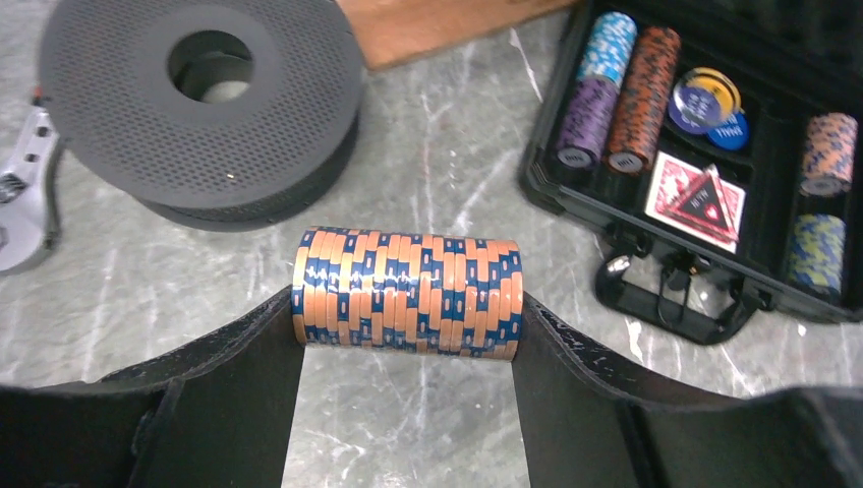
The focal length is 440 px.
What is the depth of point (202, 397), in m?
0.072
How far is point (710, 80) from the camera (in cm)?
42.0
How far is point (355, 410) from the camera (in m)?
0.325
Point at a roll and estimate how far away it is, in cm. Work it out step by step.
Position in the image: (417, 294)
Endpoints: (293, 283), (522, 301)
Span in the image = √((522 - 293)² + (301 - 283)²) = 230 px
Actual span ≈ 6.5 cm
Depth = focal length × actual span / span in the image = 440 × 6.5 / 230 = 12.4 cm
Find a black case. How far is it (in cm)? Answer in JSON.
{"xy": [781, 43], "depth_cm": 39.6}
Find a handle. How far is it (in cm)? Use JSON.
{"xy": [621, 295], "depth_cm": 36.2}
